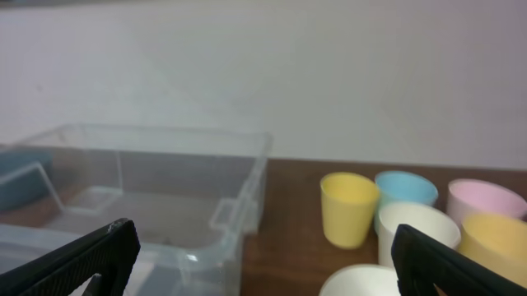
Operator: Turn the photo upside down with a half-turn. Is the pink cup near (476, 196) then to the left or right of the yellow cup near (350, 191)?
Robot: left
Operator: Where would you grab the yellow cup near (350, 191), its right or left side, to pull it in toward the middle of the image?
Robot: left
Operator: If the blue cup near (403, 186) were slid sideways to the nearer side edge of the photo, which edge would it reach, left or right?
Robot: right
